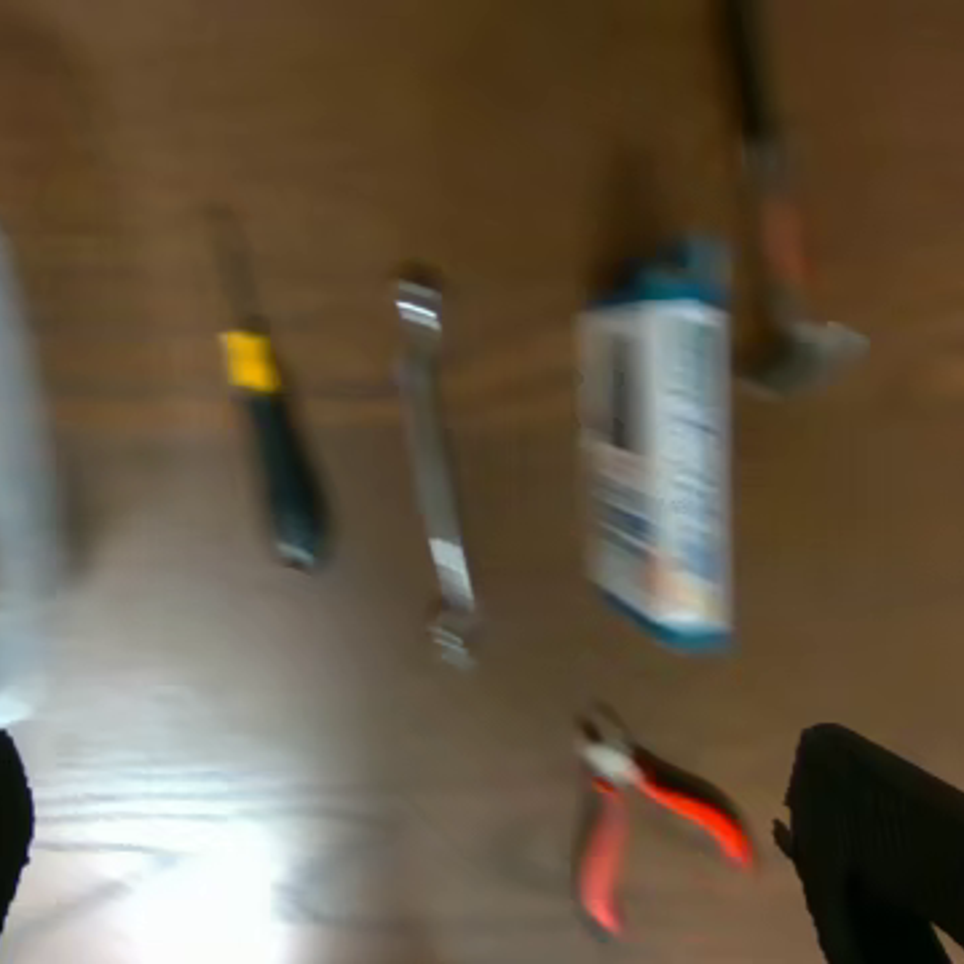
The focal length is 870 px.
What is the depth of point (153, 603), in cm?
37.1
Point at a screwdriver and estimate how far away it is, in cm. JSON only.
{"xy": [253, 370], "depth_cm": 35.2}
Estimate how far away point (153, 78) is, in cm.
34.4
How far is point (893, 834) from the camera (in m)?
0.08
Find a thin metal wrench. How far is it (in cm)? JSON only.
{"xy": [419, 295], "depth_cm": 36.6}
